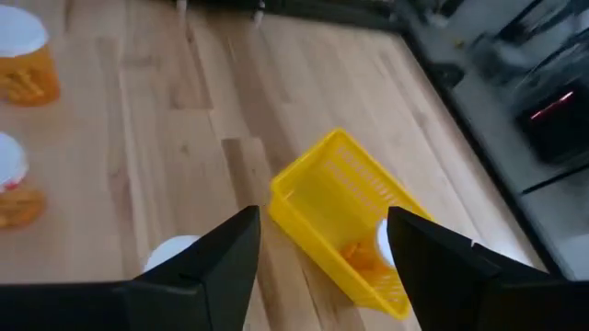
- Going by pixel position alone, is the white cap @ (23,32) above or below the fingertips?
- Above.
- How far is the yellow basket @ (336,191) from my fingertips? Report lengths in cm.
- Approx. 23.0 cm.
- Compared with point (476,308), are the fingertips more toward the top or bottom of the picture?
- Top.
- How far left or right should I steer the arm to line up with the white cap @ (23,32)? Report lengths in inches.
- 8.3 in left.
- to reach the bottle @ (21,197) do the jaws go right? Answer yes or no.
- No.
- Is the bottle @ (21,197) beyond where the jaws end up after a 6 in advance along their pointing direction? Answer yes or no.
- No.
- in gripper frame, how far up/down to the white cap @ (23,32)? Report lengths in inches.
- 2.8 in up.
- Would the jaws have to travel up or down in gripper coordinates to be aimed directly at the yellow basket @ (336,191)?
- Down.
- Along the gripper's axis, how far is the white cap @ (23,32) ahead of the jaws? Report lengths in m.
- Approx. 0.138 m.
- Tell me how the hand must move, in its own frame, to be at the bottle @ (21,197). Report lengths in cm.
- 19.3 cm left / 3.2 cm down / 7.7 cm forward.
